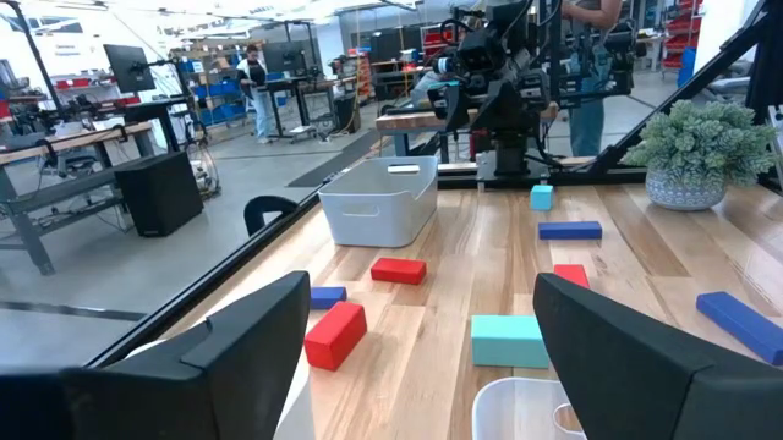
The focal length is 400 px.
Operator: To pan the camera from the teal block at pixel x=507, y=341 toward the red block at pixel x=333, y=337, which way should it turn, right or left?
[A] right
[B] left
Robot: B
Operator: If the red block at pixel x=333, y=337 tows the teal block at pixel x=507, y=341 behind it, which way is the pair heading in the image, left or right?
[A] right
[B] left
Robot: B
